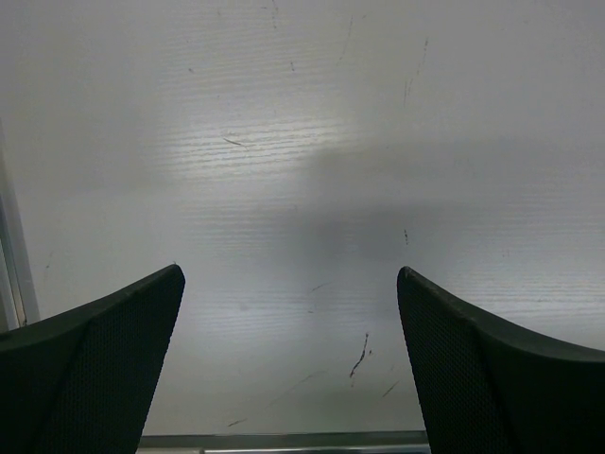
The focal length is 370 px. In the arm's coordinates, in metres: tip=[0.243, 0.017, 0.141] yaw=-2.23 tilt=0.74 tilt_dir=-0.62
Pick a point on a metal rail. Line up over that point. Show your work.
Metal rail: at (284, 440)
Where the gripper would land: (302, 227)
Offset right in the image ≈ -0.015 m
Offset up in the image ≈ -0.183 m
Image right, in the arm's axes = (cos(yaw), sin(yaw)) = (cos(-2.23), sin(-2.23)) = (-0.612, -0.790)
Image up, in the arm's axes = (-sin(yaw), cos(yaw)) = (0.790, -0.612)
Move = offset right × image right + offset up × image up = -0.015 × (-0.612, -0.790) + (-0.183) × (0.790, -0.612) = (-0.135, 0.124) m
Target = tip + move = (0.243, 0.017) + (-0.135, 0.124) = (0.108, 0.141) m
Distance to move = √((-0.135)² + 0.124²) = 0.183 m
Lined up already (within 0.02 m)? 0.183 ≥ 0.02, so no
